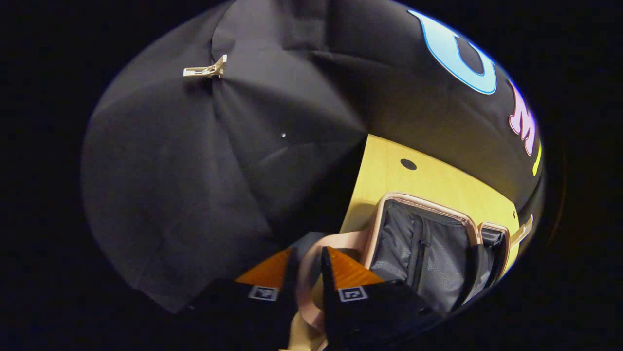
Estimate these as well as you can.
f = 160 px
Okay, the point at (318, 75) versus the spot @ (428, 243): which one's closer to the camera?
The spot @ (428, 243) is the nearer one.
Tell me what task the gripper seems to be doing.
It seems to be reaching for the pinkish strap or handle of a dark, pink-trimmed bag.
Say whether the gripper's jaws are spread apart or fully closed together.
Spread apart
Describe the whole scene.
A wide-angle wrist view shows a gripper with orange and black fingers near a dark bag with pinkish trim on a light wood-coloured surface. Black fabric covers much of the background, with a clip attached to it at the upper left. Colourful letters appear on the dark backdrop at the upper right.
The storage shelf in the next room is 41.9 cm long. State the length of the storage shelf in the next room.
The storage shelf in the next room is 41.9 cm long.
